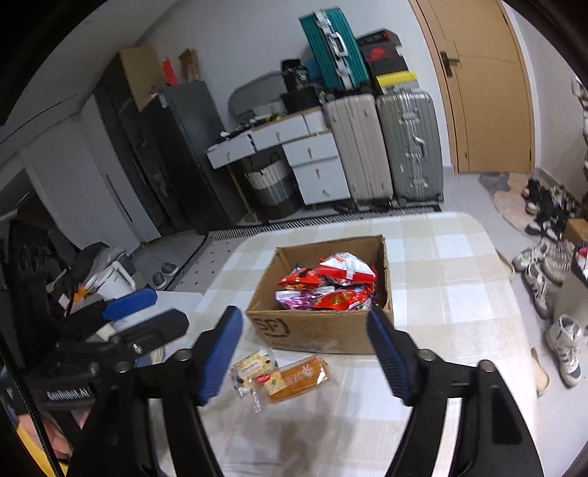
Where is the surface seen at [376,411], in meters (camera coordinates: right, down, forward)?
(0.098, 0.217, 0.244)

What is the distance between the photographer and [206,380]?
2.65 inches

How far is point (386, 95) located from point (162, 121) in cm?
185.7

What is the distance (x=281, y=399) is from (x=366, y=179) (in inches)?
59.12

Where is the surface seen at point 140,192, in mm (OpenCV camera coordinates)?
(-2129, -795, 2272)

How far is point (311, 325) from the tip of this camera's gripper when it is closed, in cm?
17.7

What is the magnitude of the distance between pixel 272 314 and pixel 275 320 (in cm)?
1.4

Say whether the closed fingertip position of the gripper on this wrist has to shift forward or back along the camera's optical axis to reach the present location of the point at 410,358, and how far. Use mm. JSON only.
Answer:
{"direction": "back", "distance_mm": 57}

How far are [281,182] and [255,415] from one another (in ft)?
5.67

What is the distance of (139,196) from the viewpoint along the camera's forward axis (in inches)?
91.38

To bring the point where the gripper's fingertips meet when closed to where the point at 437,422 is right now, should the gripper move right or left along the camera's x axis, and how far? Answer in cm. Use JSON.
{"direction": "right", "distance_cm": 3.8}

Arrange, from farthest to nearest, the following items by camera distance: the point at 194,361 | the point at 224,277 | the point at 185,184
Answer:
the point at 185,184
the point at 224,277
the point at 194,361

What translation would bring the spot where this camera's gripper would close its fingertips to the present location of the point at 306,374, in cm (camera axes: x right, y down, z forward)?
(0.1, 14.0, 16.8)

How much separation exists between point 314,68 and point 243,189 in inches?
49.06

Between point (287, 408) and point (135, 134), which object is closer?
point (287, 408)

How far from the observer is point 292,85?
128.4 centimetres

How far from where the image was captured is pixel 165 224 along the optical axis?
99.93 inches

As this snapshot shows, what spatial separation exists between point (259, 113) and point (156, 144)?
3.576ft

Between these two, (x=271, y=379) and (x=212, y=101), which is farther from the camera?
(x=212, y=101)

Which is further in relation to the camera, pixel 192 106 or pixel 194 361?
pixel 192 106

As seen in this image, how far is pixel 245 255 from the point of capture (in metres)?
0.68

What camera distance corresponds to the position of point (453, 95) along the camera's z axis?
3.989ft

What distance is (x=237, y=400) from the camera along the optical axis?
0.31 m

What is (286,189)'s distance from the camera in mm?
1848

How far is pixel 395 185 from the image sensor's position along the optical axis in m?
1.46

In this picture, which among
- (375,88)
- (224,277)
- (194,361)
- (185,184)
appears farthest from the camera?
(185,184)

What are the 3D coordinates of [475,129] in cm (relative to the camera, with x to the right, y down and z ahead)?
(148.9, -109.5, 132.3)
